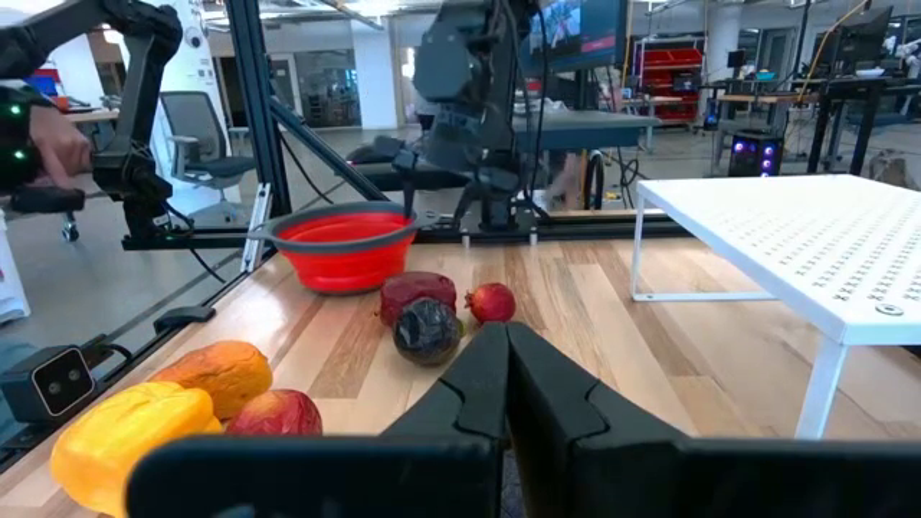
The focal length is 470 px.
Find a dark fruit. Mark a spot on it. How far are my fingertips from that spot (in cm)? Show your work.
Where the fingertips would meet: pixel (506, 342), depth ~ 10.9 cm
Dark fruit: pixel (426, 330), depth ~ 40.5 cm
Forward = object depth - fingertip depth = 40.5 - 10.9 = 29.6 cm
Right of the fingertips ~ -4.0 cm
Down from the fingertips ~ 4.0 cm
Distance = sqrt(forward**2 + right**2 + down**2) = sqrt(29.6**2 + (-4.0)**2 + 4.0**2) = 30.1 cm
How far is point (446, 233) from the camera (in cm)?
75.1
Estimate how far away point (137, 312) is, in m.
2.431
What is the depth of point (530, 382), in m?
0.079
